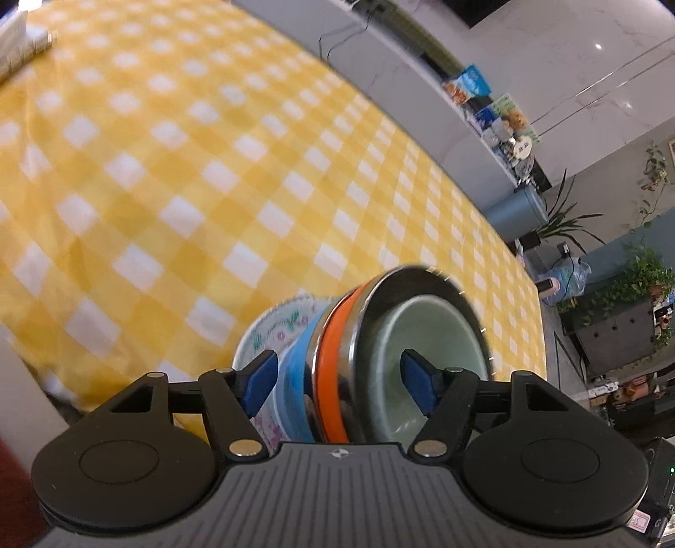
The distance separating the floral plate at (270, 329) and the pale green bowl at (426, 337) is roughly 10.4 cm.
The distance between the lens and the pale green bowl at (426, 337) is 15.9 cm.
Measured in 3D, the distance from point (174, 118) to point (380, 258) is 25.0 cm.
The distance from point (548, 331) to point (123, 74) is 254.5 cm.
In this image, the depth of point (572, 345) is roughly 240.2 cm.
